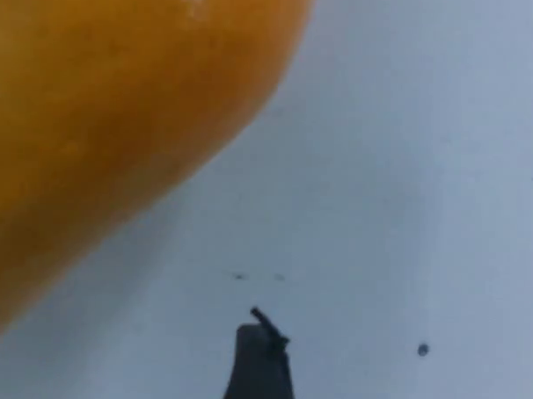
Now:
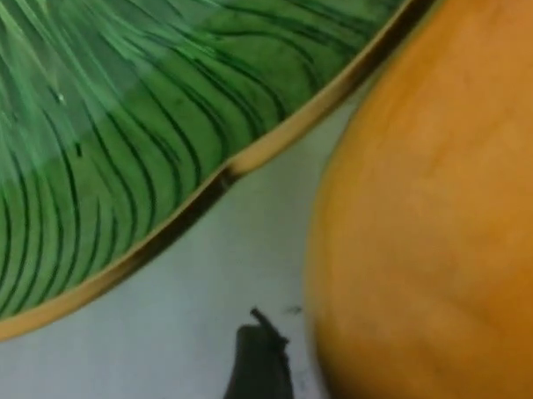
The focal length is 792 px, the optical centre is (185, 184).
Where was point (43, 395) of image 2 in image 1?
out of view
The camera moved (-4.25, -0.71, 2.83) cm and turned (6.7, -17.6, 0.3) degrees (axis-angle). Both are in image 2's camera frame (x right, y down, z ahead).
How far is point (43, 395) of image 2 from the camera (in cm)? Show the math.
Match in image 1: out of view, so can't triangulate
Depth ≈ 18.0 cm
